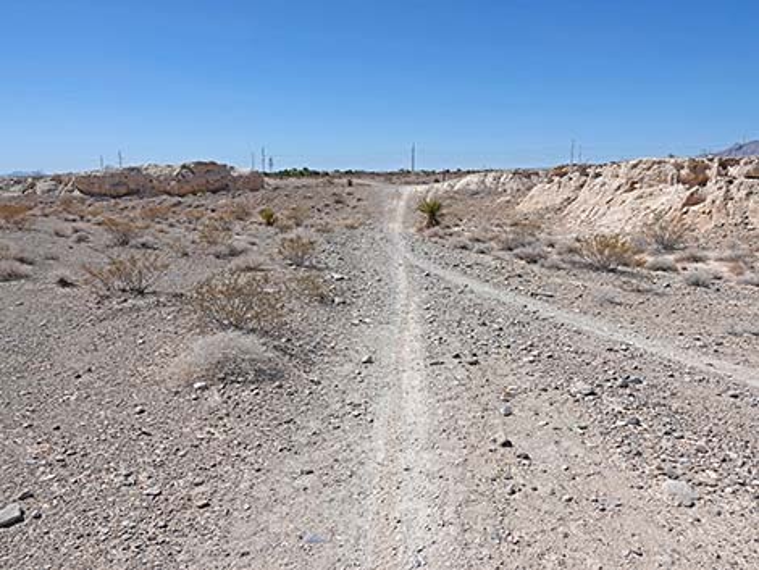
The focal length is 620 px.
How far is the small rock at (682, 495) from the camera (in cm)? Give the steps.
Opposite edges: (665, 481), (694, 505)
Actual size ≈ 25.3 cm
Apparent size = sqrt((694 - 665)^2 + (505 - 481)^2) = 38 px
Depth = focal length * actual size / apparent size = 620 * 25.3 / 38 = 412.8 cm
